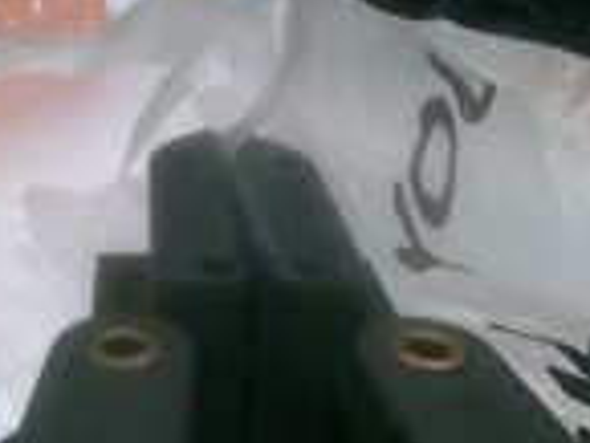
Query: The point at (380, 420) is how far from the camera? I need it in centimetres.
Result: 6.8 cm
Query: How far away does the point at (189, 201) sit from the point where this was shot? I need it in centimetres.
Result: 9.4 cm
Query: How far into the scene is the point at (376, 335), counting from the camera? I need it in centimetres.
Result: 7.5 cm
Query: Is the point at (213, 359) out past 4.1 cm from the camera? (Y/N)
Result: Y
